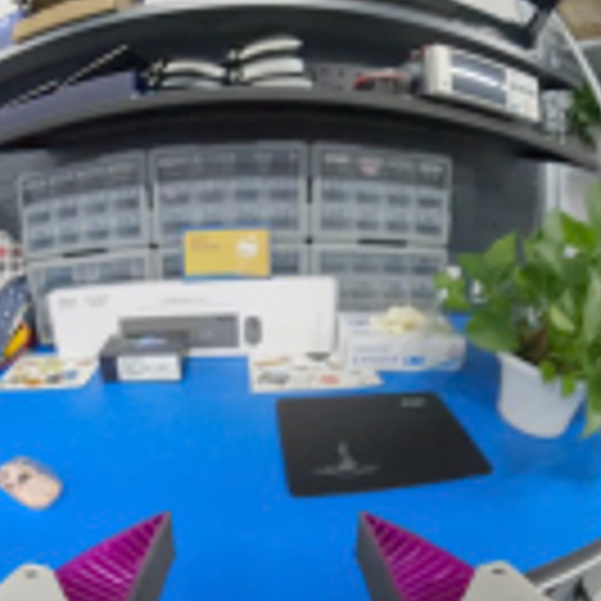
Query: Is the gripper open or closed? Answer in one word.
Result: Open
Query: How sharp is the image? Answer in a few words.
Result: Blurry and low-resolution
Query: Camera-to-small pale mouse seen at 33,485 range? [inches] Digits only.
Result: 13.2
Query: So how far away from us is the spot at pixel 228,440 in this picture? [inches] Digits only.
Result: 18.7
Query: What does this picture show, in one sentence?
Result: A robot gripper faces a blue desktop with a black mouse mat, a pale mouse, a leafy potted plant, several boxes and clear storage drawers beneath a dark shelf.
